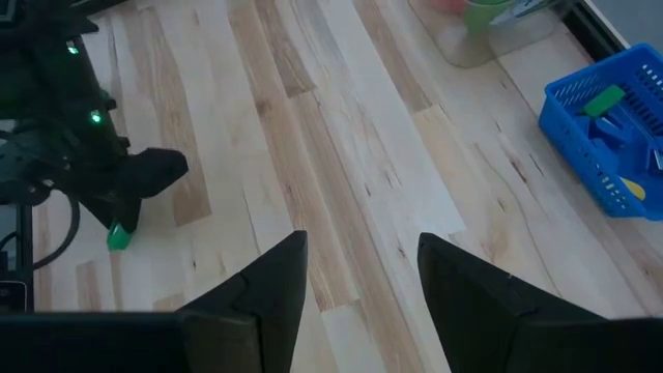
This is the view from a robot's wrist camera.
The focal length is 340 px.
How far off is pixel (105, 119) from whoever took this picture? Answer: 12.5 inches
checking depth order, pixel (19, 154) or pixel (560, 162) nearer the camera? Answer: pixel (19, 154)
Tell me if pixel (98, 345) is nearer to the camera than 0.65 inches. Yes or no? Answer: no
Could you tell me how far apart pixel (38, 166) and pixel (153, 56) really are? Answer: 11.2 inches
How far does pixel (439, 105) lie from the point of view of this shot? Answer: 16.0 inches
which one is more distant pixel (38, 166) or pixel (153, 56) Answer: pixel (153, 56)
